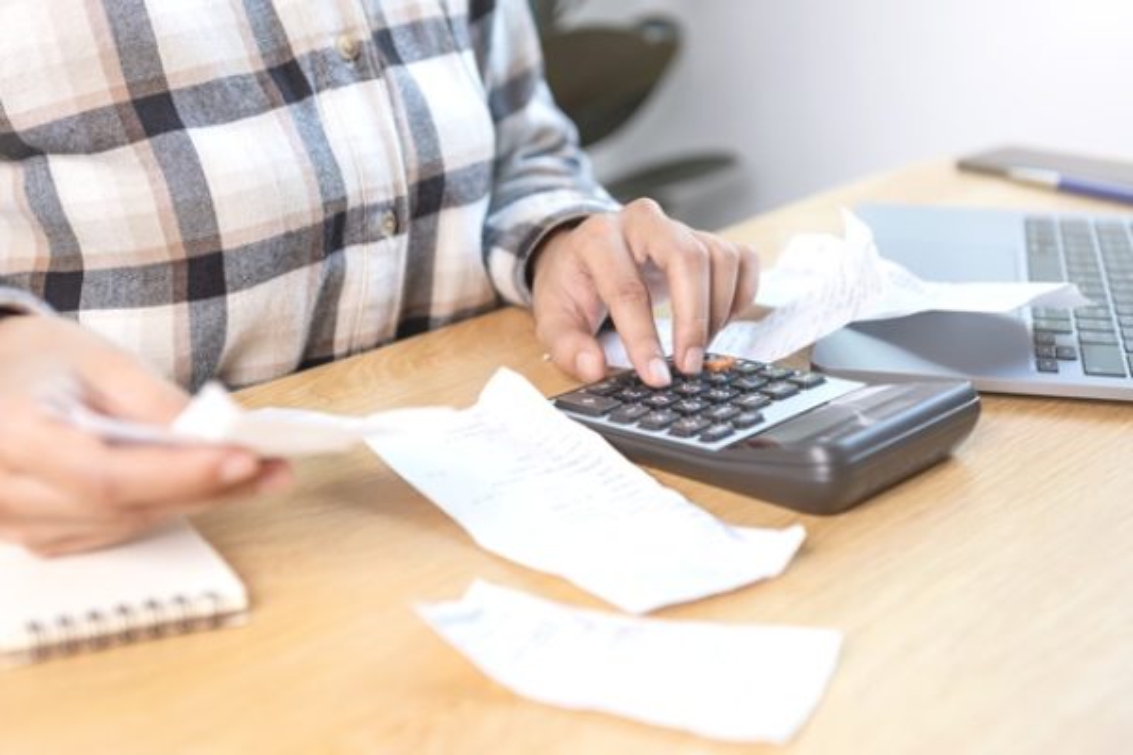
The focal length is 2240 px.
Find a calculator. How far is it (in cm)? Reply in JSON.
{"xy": [778, 427], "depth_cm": 88.6}
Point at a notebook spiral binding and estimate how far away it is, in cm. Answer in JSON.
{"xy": [121, 625], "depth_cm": 77.5}
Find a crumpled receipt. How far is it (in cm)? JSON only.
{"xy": [848, 295], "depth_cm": 102.3}
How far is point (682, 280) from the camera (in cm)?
99.9
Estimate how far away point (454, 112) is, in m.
1.147
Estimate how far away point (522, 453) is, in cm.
90.1
